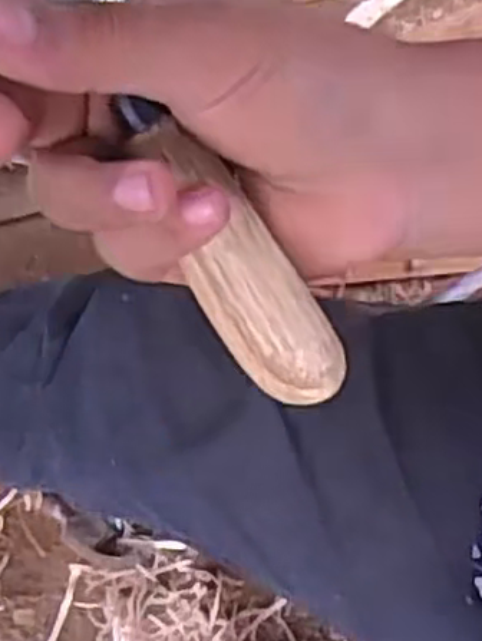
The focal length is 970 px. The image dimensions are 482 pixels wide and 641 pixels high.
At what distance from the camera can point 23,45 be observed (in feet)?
0.750

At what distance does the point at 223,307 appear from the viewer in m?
0.278

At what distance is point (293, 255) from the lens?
0.290m

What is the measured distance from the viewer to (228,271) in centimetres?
27.5

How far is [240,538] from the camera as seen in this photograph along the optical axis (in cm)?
54.8

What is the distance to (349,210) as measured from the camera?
282 mm

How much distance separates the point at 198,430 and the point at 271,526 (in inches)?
2.63

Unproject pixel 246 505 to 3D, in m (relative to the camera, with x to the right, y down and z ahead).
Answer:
(0.003, 0.102, 0.527)

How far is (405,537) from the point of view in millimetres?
483

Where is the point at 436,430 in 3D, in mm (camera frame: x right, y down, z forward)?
(97, 56, 484)

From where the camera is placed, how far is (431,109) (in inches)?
10.86

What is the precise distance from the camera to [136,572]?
2.278ft

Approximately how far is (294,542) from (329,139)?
12.11 inches

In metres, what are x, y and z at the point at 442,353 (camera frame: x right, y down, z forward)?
(0.101, 0.018, 0.496)
